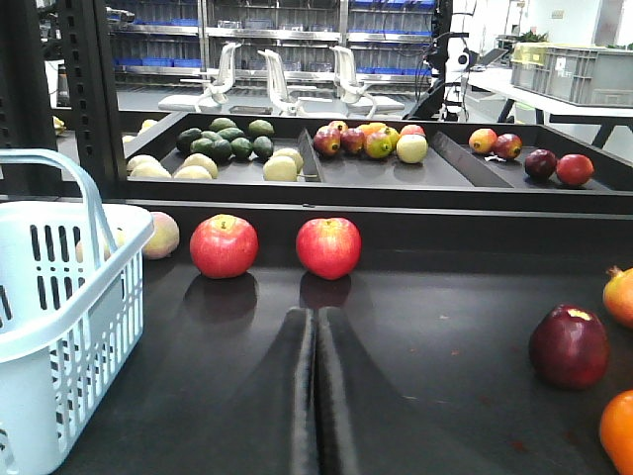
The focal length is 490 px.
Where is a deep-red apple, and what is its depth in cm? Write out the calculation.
Position in the image: (328, 241)
Opposite edges: (296, 248), (360, 248)
Size in pixels = 360 − 296 = 64 px
Real size ≈ 9.6 cm
Depth = focal length × real size / size in pixels = 490 × 9.6 / 64 = 73.5 cm
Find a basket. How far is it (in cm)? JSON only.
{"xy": [71, 307], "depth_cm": 36.7}
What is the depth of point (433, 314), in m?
0.66
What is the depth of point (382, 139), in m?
1.36
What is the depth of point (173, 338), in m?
0.59
